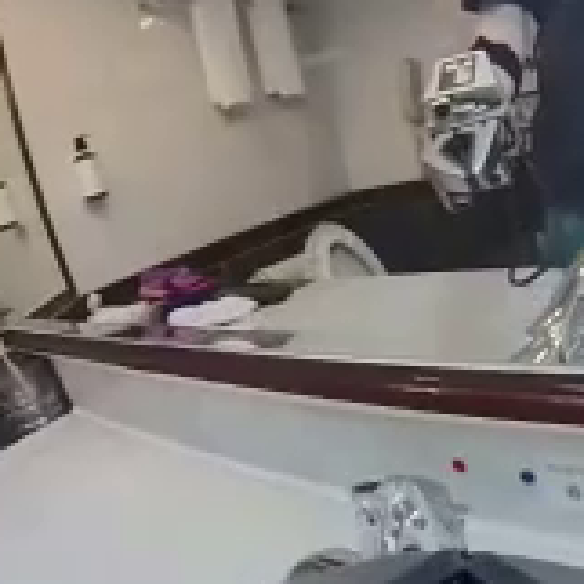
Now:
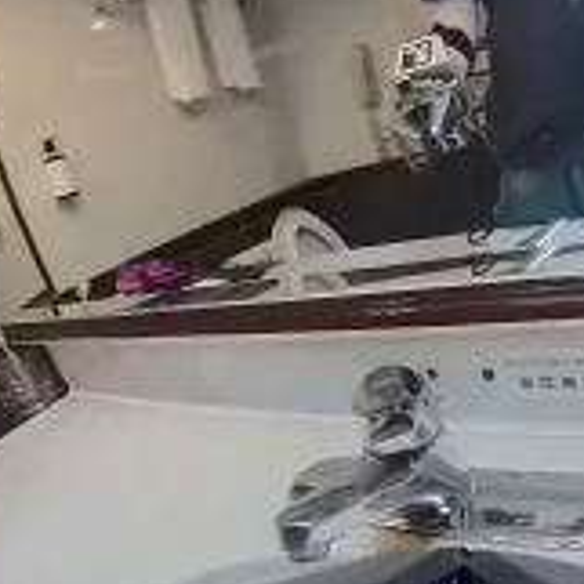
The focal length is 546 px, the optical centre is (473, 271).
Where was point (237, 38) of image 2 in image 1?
[283, 43]
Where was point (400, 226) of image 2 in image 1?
[441, 254]
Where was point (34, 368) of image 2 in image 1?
[37, 380]
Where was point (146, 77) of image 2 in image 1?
[187, 79]
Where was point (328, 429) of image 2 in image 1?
[341, 508]
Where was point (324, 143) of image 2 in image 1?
[366, 156]
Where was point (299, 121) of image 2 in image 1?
[342, 132]
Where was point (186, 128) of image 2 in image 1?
[225, 133]
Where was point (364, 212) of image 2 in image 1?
[404, 230]
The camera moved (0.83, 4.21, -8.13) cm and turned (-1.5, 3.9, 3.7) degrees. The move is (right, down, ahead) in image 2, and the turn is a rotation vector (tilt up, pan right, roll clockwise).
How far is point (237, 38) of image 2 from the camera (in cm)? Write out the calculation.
Match in image 1: (283, 43)
Lens distortion: too large to triangulate
Estimated depth ≈ 177.2 cm
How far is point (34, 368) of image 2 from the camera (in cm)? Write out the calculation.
Match in image 1: (37, 380)
Lens distortion: too large to triangulate
Estimated depth ≈ 78.8 cm
